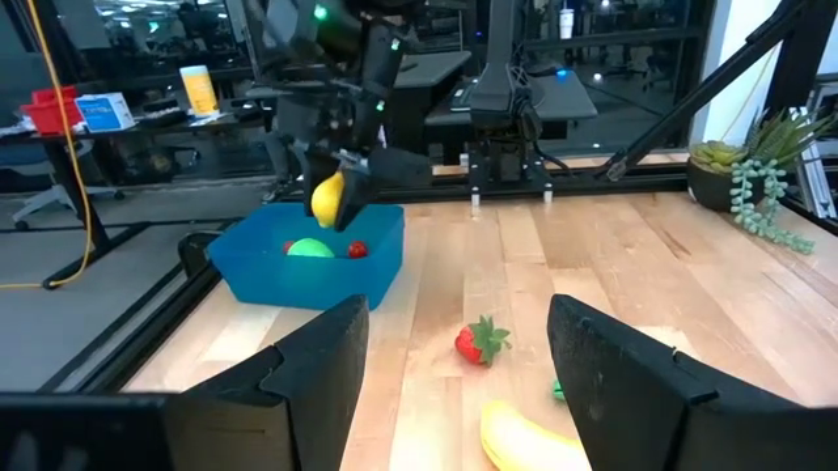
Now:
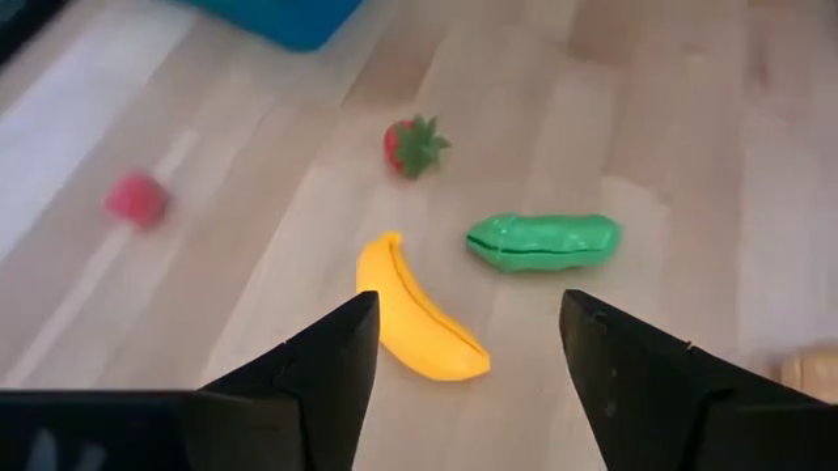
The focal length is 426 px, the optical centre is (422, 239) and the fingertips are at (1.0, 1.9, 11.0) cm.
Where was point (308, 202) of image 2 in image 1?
[414, 404]
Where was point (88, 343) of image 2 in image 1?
out of view
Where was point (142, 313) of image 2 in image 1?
out of view
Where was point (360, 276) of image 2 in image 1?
[490, 431]
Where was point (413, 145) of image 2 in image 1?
[483, 337]
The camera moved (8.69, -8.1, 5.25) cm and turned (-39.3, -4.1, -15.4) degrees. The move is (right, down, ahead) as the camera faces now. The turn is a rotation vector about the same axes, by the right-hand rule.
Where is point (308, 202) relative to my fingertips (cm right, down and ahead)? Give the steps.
Match in image 1: (414, 404)
Lens distortion: small
Without the rotation = (414, 404) rotated by (39.3, 4.1, 15.4) degrees = (443, 99)
Shift in x = 443 − 308 = 135 px
Pixels from centre = 443 − 422 = 21 px
Depth = (focal length × move right − pixels from centre × move ahead) / shift = (426 × 8.69 − 21 × 5.25) / 135 = (3701.94 − 110.25) / 135 = 3591.69 / 135 = 26.6 cm
Right of the camera = (x − centre x) × depth / focal length = (308 − 422) × 26.6 / 426 = -7.1 cm
Down from the camera = (y − centre y) × depth / focal length = (202 − 239) × 26.6 / 426 = -2.3 cm
From the fingertips = (right, down, depth) − fingertips = (-7.1, -2.3, 26.6) − (1.0, 1.9, 11.0) = (-8.1, -4.2, 15.6) cm
Between the fingers? no
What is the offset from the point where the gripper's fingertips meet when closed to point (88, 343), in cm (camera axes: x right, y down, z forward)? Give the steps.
Match in image 1: out of view, so can't triangulate
Estimated depth ≈ 22.3 cm
Right of the camera ≈ -17.8 cm
Down from the camera ≈ 5.5 cm
From the fingertips = (right, down, depth) − fingertips = (-17.8, 5.5, 22.3) − (1.0, 1.9, 11.0) = (-18.8, 3.6, 11.3) cm
Between the fingers? no
